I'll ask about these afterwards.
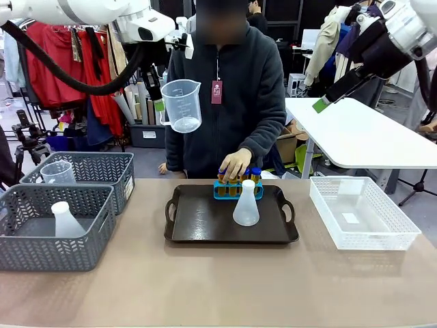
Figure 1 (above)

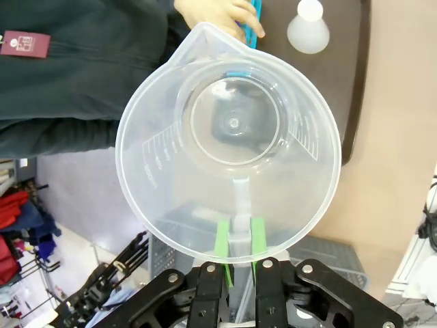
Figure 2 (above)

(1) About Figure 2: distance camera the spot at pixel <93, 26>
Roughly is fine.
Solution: 36 centimeters
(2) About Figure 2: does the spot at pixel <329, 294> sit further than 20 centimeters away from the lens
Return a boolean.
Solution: False
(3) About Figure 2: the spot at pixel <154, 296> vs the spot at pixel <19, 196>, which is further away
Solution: The spot at pixel <19, 196>
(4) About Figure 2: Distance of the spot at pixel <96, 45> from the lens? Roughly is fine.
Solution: 39 centimeters
